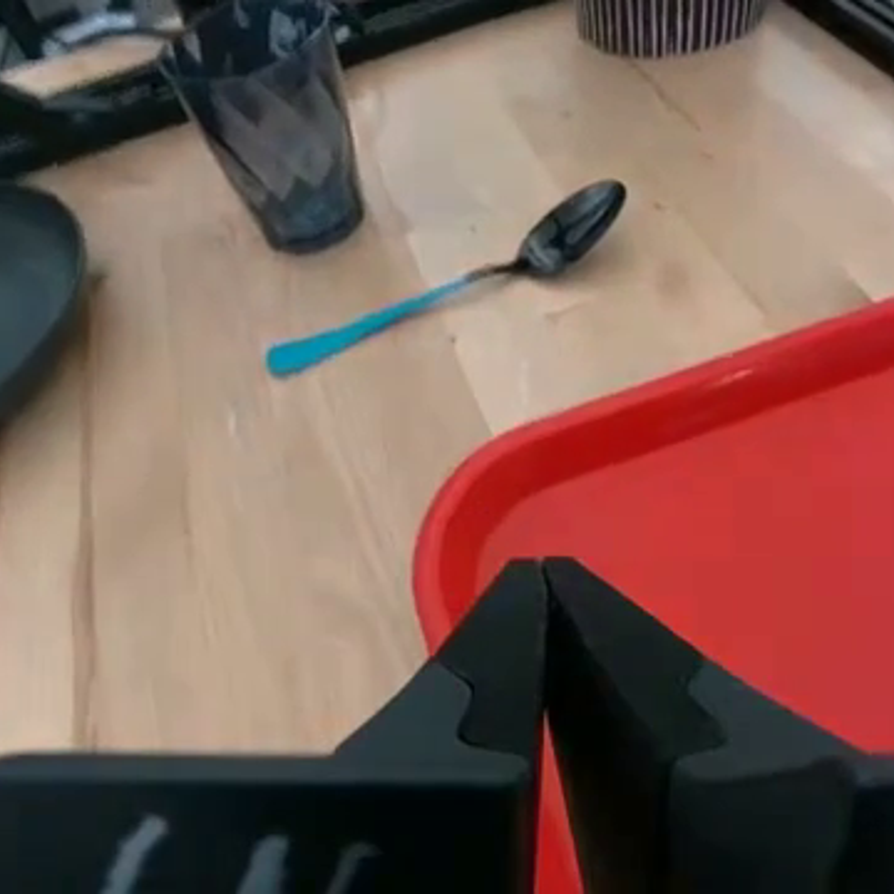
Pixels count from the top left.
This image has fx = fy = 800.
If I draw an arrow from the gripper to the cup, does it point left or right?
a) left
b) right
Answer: a
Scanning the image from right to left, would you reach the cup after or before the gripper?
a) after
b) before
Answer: a
